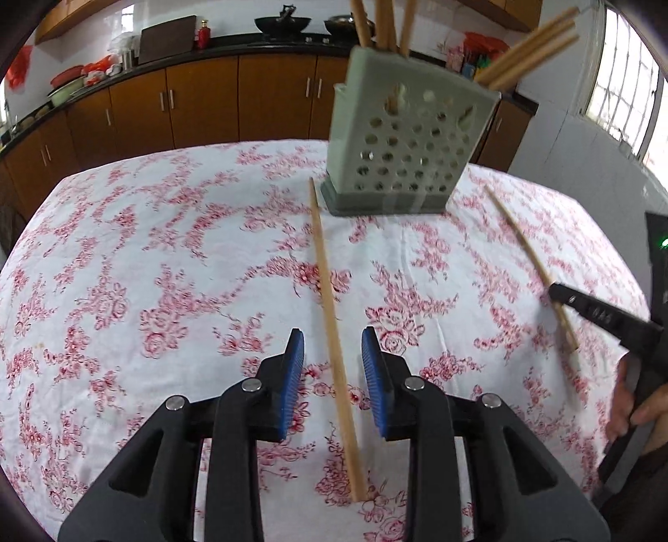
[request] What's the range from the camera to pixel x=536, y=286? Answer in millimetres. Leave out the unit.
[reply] 205
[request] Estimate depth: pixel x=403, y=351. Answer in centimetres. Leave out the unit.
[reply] 14.8
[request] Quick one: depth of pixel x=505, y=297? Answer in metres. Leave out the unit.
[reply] 0.188
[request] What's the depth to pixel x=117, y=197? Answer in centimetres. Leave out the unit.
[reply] 20.5
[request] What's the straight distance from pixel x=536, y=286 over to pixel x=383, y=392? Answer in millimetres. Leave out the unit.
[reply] 234
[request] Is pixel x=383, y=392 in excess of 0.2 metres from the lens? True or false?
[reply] False
